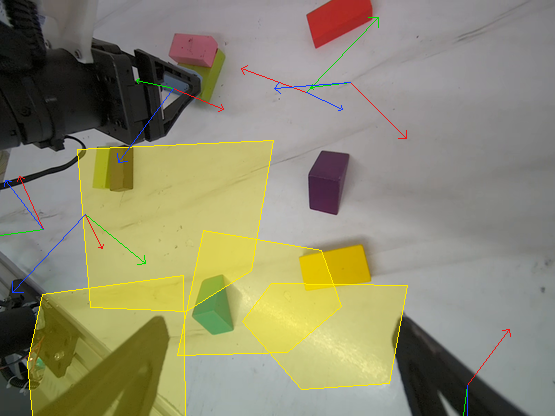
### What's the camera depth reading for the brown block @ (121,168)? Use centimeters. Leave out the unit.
33.4

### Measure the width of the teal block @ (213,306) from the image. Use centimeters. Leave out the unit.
3.7

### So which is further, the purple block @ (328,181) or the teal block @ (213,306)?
teal block

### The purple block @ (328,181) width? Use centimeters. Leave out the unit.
3.2

